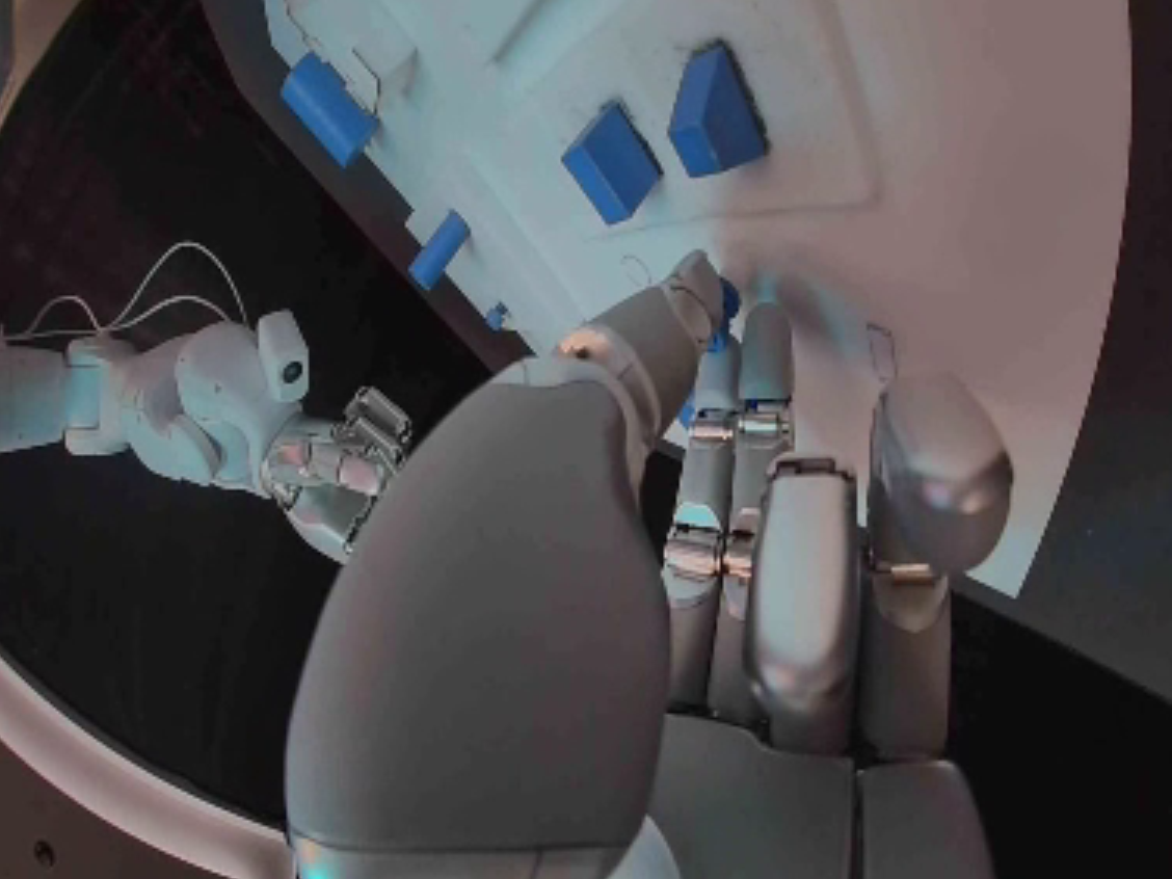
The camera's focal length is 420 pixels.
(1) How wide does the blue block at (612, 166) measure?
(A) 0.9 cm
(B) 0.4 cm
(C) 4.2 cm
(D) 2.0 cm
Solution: D
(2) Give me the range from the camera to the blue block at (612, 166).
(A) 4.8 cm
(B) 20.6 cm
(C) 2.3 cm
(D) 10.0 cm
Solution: D
